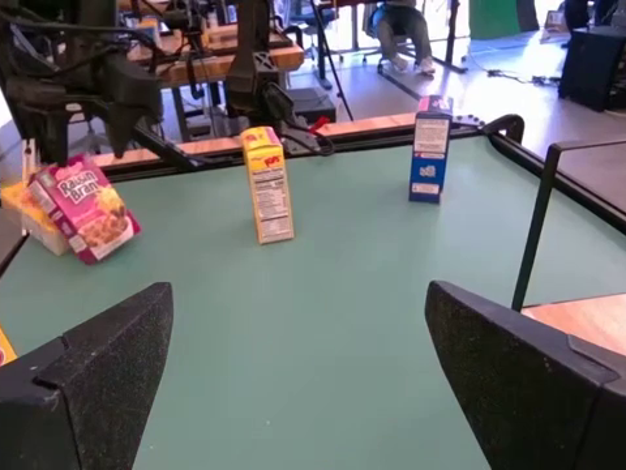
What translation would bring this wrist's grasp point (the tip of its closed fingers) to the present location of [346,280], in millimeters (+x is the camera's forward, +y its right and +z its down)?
(359, 35, 31)

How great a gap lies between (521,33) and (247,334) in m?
5.437

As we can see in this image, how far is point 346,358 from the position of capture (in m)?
0.382

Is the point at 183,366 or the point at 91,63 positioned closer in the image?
the point at 183,366

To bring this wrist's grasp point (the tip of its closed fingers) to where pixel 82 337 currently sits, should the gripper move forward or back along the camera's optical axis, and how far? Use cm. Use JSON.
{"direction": "back", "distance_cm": 3.9}

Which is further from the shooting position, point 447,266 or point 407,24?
point 407,24

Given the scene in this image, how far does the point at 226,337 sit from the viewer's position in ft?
1.325

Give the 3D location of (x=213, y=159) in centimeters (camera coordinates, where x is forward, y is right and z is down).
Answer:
(73.8, -17.8, -13.3)

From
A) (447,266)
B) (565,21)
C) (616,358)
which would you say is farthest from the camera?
(565,21)

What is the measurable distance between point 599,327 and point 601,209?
25.6 centimetres

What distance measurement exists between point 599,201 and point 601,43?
3.036m

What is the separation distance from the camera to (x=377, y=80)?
4087 millimetres

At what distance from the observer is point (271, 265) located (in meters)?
0.494

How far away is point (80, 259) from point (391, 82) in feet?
12.704

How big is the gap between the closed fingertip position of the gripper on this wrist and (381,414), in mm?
264

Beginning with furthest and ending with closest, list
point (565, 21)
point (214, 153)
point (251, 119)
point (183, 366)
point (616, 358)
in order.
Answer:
1. point (565, 21)
2. point (214, 153)
3. point (251, 119)
4. point (183, 366)
5. point (616, 358)

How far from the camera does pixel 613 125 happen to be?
284.7 cm

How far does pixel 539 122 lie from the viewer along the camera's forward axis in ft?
9.724

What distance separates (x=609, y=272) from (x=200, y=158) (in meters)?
0.595

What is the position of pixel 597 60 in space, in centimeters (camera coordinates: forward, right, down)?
(295.2, 185.4, -114.1)

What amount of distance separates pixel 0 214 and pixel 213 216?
0.406 meters

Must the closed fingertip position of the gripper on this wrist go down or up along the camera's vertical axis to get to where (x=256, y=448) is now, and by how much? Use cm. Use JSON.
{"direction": "down", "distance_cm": 14.1}

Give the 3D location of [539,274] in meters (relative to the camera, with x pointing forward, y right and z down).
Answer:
(0.458, 0.231, 0.041)

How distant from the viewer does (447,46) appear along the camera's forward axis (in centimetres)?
443.2

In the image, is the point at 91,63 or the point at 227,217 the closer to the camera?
the point at 91,63

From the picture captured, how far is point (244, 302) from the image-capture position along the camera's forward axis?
444 mm

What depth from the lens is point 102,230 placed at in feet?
1.562
